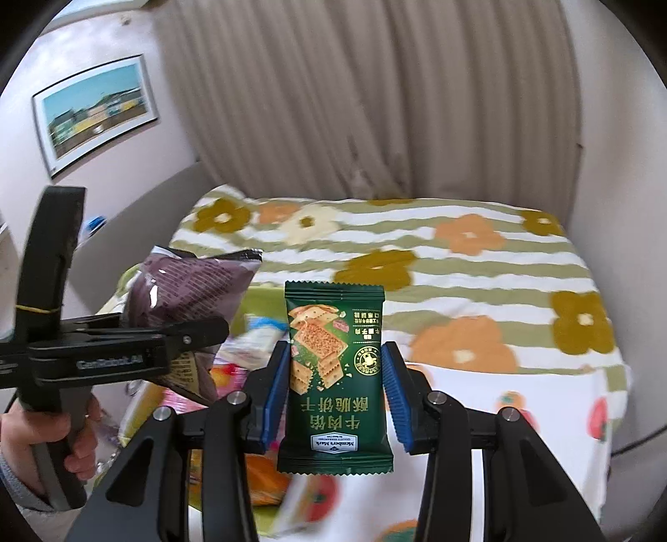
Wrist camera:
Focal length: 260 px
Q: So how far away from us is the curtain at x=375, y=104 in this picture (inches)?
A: The curtain at x=375, y=104 sits about 37.4 inches away.
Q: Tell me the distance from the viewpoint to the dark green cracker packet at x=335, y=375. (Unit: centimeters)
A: Its depth is about 11.1 centimeters.
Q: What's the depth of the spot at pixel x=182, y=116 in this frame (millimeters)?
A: Approximately 1102 millimeters.
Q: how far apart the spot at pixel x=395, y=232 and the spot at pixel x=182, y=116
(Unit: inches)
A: Just about 56.3 inches.
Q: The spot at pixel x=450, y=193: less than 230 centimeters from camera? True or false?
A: True.
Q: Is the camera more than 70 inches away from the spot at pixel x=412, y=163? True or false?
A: False.
